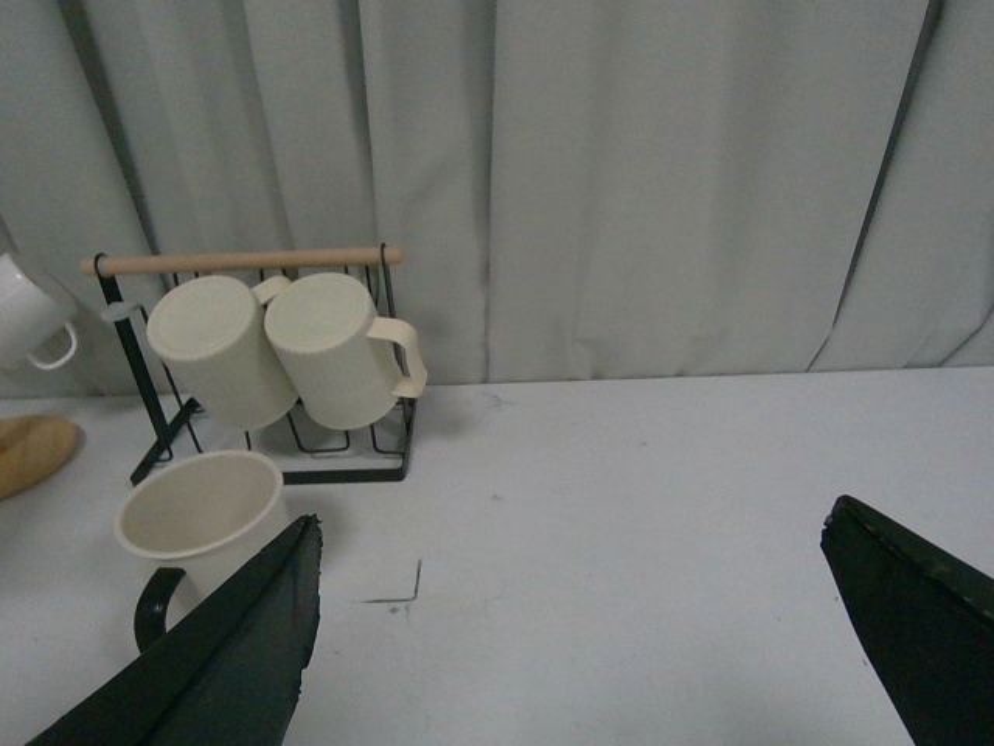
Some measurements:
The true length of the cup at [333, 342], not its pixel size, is 11.7 cm.
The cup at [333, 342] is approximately 8.3 cm in width.
